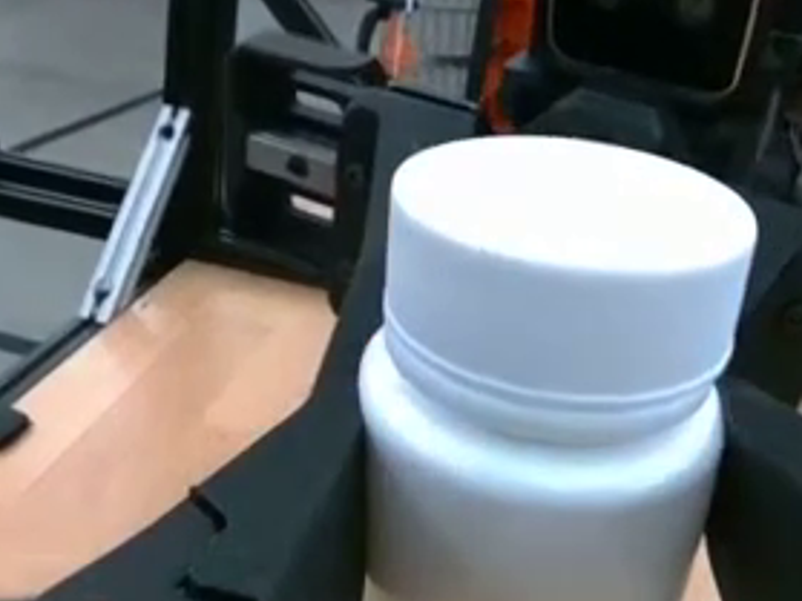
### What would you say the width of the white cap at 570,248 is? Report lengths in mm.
32 mm

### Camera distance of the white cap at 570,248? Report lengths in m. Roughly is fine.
0.08 m

